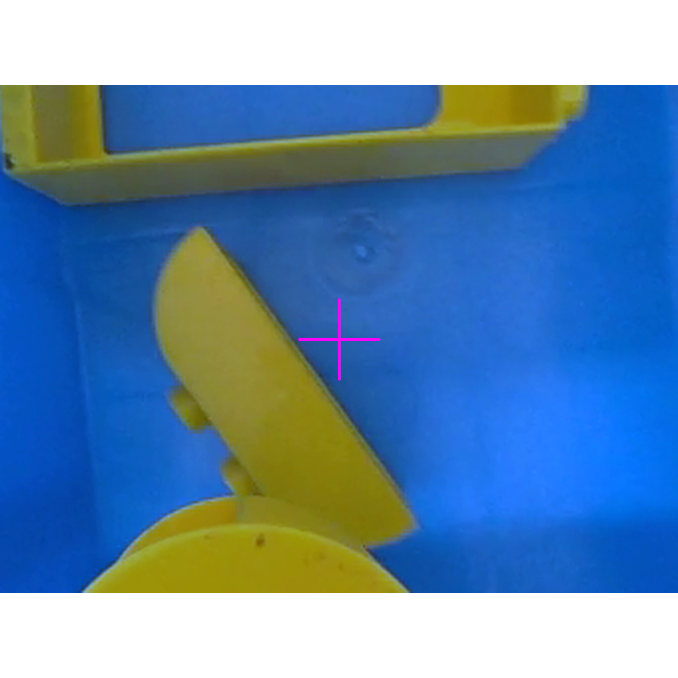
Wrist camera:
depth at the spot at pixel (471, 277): 165 mm
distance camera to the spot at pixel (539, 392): 164 mm
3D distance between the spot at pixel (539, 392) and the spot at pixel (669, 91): 63 mm
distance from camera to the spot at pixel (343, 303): 166 mm
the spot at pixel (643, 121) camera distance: 164 mm
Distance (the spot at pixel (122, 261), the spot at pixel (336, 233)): 46 mm
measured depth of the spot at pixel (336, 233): 166 mm
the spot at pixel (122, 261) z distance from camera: 165 mm
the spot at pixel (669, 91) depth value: 162 mm
